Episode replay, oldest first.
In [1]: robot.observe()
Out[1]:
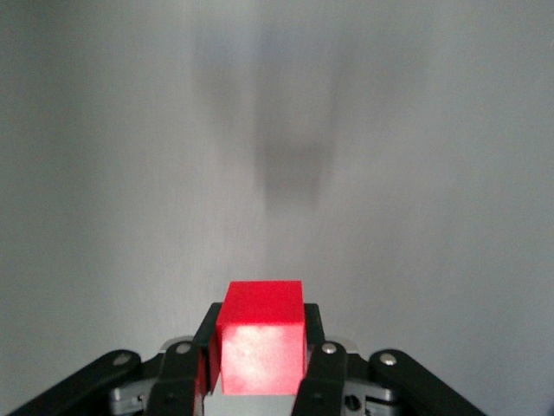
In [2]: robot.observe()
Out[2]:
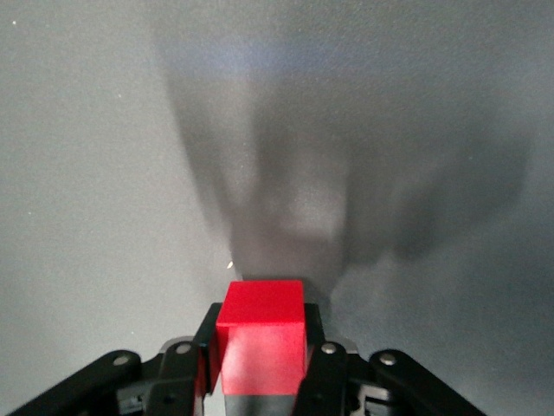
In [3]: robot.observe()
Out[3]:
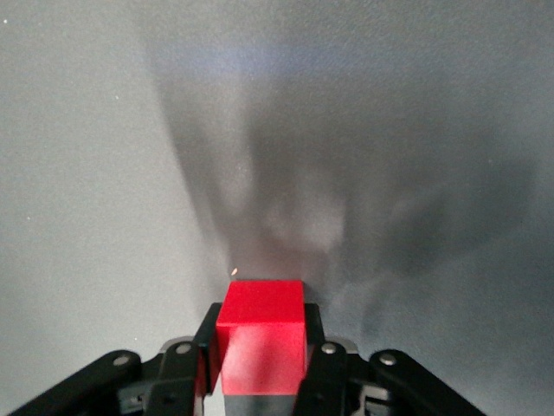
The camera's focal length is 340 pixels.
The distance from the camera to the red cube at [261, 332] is 12.6 centimetres.
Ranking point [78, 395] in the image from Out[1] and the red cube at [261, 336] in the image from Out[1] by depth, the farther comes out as the red cube at [261, 336] in the image from Out[1].
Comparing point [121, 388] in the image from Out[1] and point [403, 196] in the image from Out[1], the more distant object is point [403, 196] in the image from Out[1].
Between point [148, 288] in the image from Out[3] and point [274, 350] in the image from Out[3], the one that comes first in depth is point [274, 350] in the image from Out[3].
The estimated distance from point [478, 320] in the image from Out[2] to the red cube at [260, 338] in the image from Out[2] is 11.1 centimetres.
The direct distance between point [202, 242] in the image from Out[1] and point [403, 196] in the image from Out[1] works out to 14.8 centimetres.
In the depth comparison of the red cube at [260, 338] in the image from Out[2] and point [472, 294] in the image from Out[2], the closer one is the red cube at [260, 338] in the image from Out[2].
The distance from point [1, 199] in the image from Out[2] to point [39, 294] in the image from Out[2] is 6.4 centimetres.
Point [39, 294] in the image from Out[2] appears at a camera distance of 19.9 centimetres.
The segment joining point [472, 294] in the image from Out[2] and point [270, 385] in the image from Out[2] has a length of 10.2 centimetres.
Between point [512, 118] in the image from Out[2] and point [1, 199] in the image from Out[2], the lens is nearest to point [512, 118] in the image from Out[2].
